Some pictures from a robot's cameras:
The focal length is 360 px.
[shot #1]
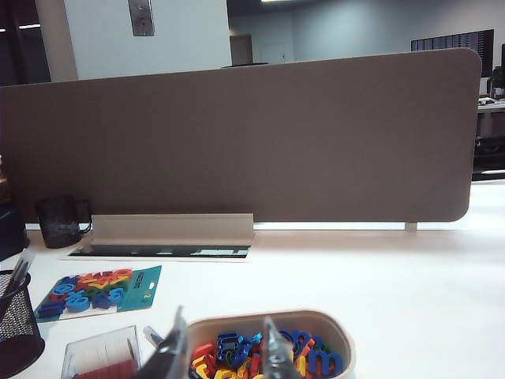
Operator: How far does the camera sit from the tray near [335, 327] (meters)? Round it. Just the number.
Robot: 0.39
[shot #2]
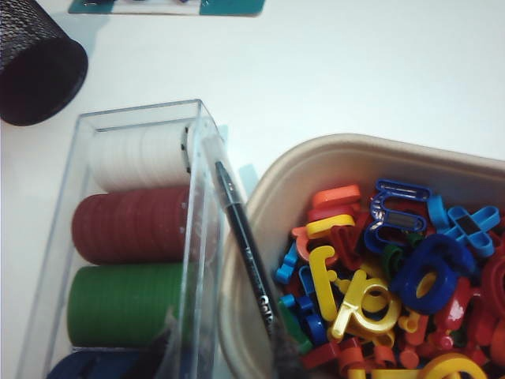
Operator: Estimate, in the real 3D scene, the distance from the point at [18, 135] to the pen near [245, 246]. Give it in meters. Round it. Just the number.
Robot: 0.23
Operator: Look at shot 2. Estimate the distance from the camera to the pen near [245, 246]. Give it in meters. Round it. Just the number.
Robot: 0.14
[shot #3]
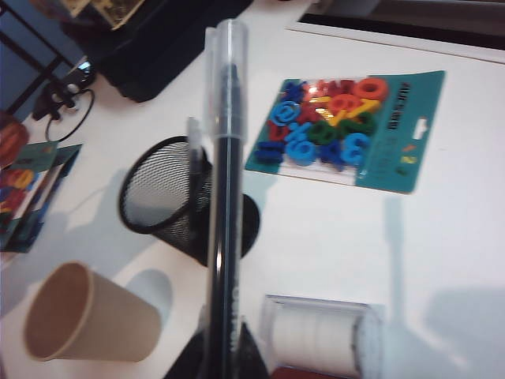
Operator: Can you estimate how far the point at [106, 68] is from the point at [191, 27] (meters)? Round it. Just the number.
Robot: 0.14
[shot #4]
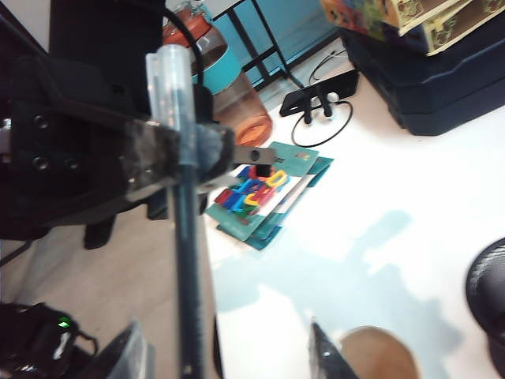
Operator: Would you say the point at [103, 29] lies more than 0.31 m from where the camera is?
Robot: nope
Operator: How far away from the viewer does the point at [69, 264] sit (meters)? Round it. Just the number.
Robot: 2.54
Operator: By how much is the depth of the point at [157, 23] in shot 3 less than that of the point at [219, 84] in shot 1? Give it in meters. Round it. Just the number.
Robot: 0.19
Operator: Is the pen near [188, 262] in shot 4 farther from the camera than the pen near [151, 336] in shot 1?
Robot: nope
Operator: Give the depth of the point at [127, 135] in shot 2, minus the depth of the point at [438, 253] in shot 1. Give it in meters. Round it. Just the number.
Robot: -0.44
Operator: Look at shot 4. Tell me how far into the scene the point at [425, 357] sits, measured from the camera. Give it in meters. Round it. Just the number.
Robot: 0.32
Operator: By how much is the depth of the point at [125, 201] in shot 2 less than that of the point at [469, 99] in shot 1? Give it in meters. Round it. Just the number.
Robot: 0.46
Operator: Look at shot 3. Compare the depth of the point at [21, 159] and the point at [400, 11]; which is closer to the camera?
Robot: point at [400, 11]
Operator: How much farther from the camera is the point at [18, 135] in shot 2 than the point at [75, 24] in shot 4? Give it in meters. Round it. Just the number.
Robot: 0.11
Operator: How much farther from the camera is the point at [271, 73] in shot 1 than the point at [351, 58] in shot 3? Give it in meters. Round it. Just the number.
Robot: 0.28
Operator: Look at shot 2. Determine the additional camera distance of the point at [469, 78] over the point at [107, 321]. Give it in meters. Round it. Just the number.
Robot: 0.05
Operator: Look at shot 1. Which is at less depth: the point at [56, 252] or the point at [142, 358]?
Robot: point at [142, 358]
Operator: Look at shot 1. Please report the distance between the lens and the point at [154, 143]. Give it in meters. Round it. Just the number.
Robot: 0.76
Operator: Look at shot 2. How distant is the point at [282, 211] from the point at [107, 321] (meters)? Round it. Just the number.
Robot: 0.09
